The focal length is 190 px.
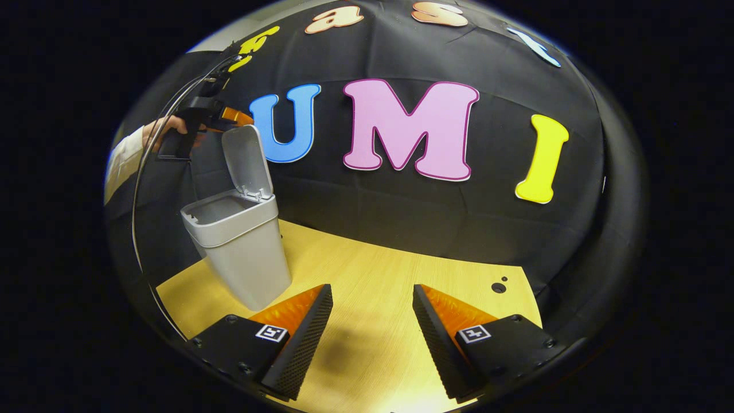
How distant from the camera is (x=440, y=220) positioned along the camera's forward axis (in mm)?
527

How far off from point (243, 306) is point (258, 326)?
0.445m

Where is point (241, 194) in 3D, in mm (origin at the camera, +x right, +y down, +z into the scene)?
(-343, -50, 401)

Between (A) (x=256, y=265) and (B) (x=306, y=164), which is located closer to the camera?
(A) (x=256, y=265)

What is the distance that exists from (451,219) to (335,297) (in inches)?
16.32

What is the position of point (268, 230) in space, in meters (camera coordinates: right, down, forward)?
(-0.224, 0.049, 0.358)

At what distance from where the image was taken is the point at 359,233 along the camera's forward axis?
67.2 cm

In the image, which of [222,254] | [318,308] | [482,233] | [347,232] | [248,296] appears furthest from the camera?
[347,232]

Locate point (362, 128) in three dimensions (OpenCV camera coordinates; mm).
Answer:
(-21, -257, 454)

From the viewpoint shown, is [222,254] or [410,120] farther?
[410,120]

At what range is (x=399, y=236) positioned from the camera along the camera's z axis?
0.613 meters

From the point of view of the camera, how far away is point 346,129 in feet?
1.551

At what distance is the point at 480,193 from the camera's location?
1.429 feet

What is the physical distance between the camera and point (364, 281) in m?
0.494

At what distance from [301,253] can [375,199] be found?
33.7 centimetres

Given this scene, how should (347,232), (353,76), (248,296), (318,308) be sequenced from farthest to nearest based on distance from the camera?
(347,232) > (353,76) > (248,296) > (318,308)

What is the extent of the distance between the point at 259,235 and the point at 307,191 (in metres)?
0.338

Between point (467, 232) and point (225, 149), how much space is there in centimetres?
75.6

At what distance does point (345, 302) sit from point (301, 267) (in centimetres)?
20.4

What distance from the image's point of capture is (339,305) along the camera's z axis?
0.403 meters

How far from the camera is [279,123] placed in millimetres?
511

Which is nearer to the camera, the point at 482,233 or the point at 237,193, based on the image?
the point at 237,193

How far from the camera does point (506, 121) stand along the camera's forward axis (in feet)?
1.020
